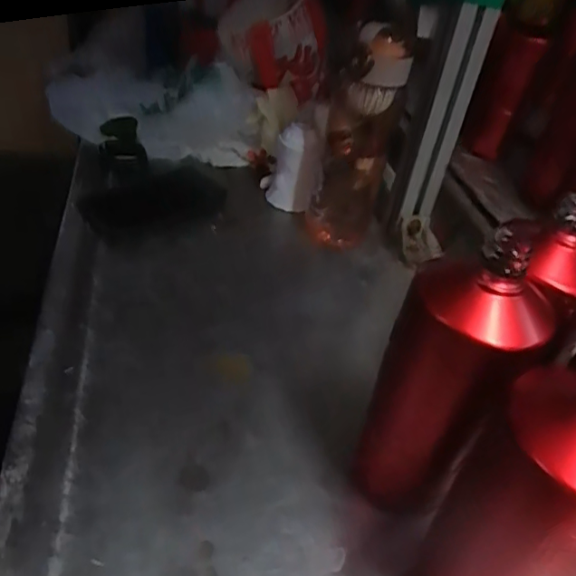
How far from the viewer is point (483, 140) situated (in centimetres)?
90.7

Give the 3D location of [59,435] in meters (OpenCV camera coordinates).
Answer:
(-0.167, 0.108, 0.407)

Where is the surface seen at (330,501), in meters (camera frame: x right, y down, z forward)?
(0.031, 0.156, 0.407)

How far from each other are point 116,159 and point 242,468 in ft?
1.620

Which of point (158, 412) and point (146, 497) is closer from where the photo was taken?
point (146, 497)

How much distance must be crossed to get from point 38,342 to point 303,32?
0.694 metres

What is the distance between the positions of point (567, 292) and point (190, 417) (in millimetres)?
294

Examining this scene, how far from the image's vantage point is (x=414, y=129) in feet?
2.234

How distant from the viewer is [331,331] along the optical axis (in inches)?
23.71

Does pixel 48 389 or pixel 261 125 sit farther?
pixel 261 125

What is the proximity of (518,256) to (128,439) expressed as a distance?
0.996ft

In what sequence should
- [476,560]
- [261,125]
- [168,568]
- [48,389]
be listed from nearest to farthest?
1. [476,560]
2. [168,568]
3. [48,389]
4. [261,125]

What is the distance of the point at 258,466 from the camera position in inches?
16.55

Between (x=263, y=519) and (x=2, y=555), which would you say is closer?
(x=2, y=555)

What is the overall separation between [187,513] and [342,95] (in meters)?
0.474

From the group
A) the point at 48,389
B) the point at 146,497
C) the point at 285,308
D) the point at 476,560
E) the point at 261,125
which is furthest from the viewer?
the point at 261,125

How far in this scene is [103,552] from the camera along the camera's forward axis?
0.349m

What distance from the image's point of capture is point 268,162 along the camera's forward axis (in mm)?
857

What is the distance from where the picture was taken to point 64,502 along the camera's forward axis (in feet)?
1.204

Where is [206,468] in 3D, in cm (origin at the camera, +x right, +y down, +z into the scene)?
(-6.0, 13.3, 41.0)

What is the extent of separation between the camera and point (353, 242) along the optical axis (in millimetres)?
723

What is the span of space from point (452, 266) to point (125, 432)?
0.889 feet

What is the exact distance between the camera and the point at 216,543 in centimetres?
36.6
